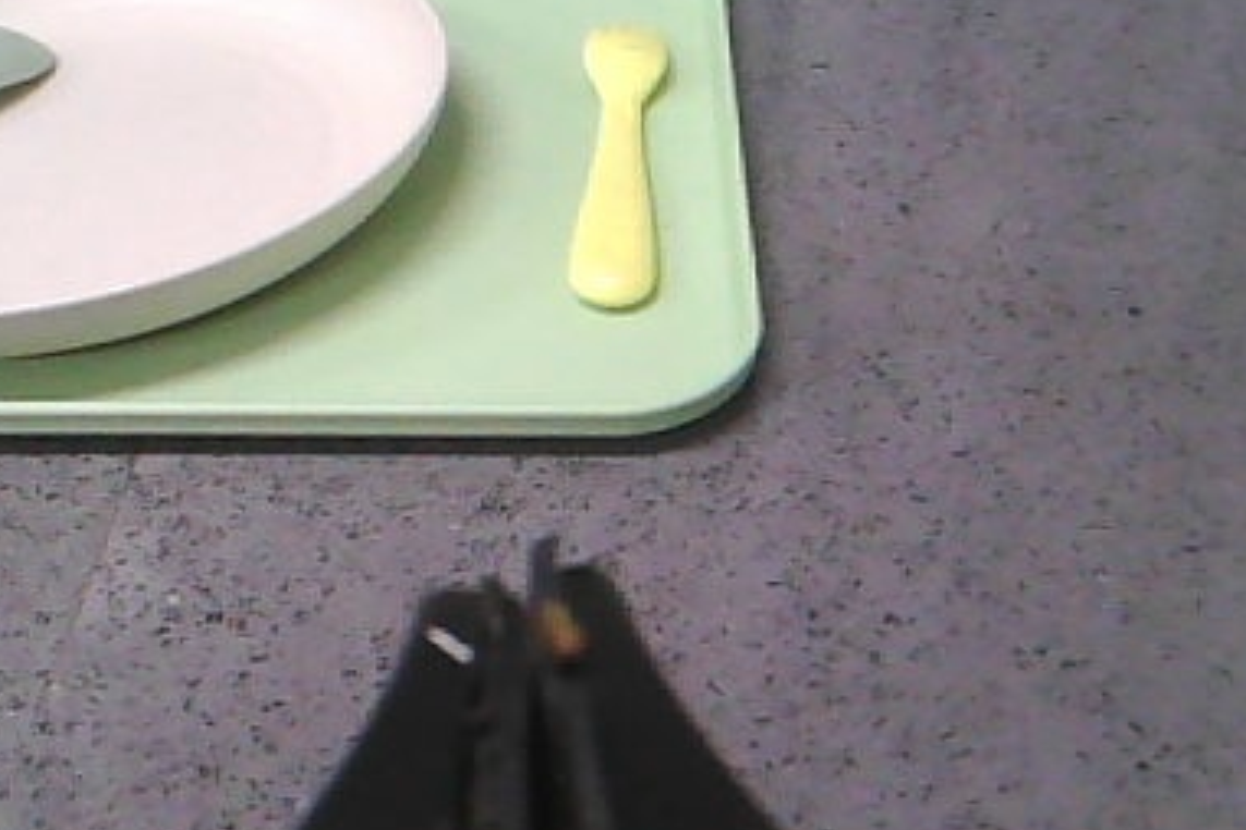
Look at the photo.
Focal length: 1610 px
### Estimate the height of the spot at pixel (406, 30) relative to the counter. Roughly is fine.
It's 1 inch up.

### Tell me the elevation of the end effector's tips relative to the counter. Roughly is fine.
I'd estimate 6 inches.

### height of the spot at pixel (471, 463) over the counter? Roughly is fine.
Its height is 0 inches.

